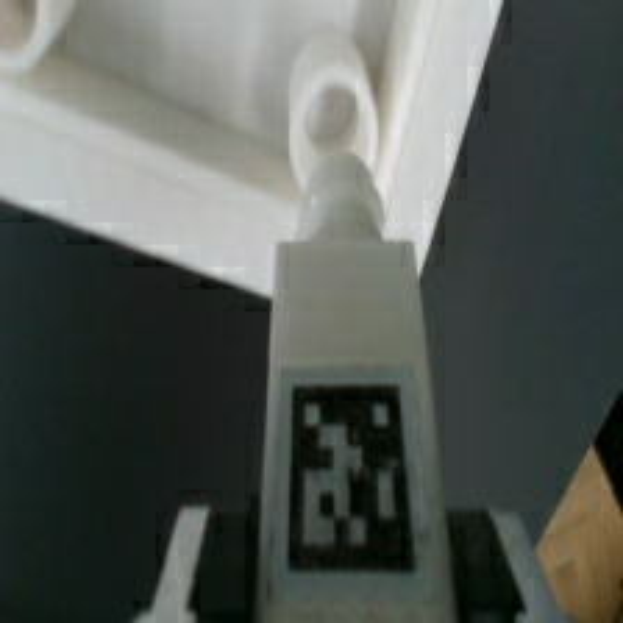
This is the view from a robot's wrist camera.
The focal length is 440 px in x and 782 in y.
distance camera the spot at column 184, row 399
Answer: About 0.235 metres
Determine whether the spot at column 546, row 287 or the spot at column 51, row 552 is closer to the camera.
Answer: The spot at column 546, row 287
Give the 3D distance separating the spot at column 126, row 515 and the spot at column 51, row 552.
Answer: About 0.052 metres
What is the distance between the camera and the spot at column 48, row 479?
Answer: About 0.250 metres
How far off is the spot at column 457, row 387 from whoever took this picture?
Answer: About 0.242 metres
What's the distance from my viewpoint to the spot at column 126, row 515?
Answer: About 0.263 metres
